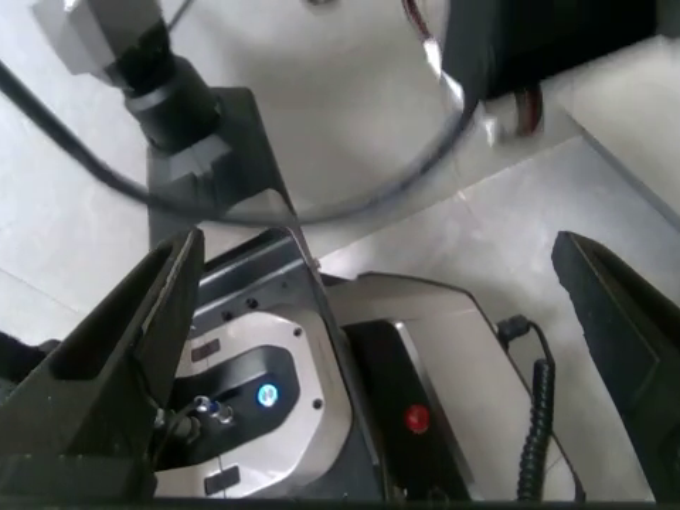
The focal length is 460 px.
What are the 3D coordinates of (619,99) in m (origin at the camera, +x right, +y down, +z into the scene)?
(0.420, -0.233, 0.683)

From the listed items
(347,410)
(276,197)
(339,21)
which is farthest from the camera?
(339,21)

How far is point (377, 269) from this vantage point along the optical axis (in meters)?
0.92

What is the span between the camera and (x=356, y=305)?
627mm

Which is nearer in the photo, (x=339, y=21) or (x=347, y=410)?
(x=347, y=410)

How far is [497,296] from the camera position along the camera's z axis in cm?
81.1

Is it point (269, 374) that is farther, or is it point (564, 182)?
point (564, 182)

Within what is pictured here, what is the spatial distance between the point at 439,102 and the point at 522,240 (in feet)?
0.96

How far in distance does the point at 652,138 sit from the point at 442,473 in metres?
0.55

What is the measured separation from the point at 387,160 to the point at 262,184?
1.384 ft

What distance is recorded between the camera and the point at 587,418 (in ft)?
2.19

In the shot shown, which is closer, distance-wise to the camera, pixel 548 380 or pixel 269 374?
pixel 269 374

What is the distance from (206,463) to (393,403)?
0.874ft

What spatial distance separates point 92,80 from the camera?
0.59 metres

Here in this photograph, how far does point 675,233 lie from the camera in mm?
769

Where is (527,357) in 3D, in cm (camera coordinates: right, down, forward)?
(30.2, 16.5, 74.0)

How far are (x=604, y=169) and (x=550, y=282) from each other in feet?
0.87

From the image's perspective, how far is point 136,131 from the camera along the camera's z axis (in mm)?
659

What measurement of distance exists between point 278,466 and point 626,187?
81.6 centimetres

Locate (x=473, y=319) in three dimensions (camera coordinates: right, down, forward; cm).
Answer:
(16.4, 7.9, 56.4)

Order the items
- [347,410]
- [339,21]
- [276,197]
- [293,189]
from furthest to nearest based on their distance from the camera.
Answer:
[293,189], [339,21], [276,197], [347,410]

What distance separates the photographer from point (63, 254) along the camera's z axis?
2.579 ft

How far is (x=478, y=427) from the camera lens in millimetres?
504
